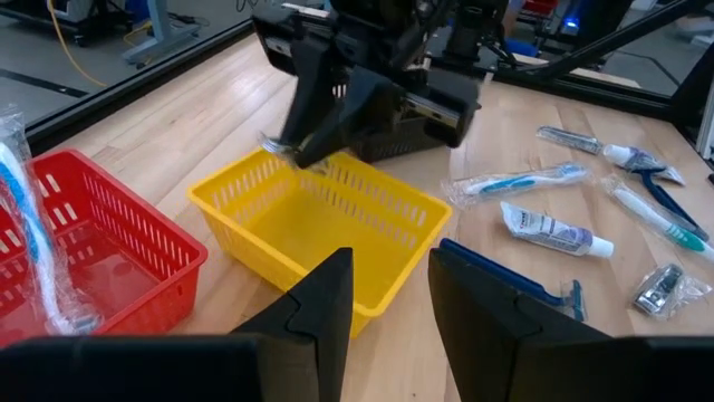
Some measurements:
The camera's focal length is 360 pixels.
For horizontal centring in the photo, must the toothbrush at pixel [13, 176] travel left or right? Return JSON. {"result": "right"}
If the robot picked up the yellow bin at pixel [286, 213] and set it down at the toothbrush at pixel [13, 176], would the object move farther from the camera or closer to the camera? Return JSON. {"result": "closer"}
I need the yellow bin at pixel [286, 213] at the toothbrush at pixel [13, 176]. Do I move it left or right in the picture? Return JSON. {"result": "left"}
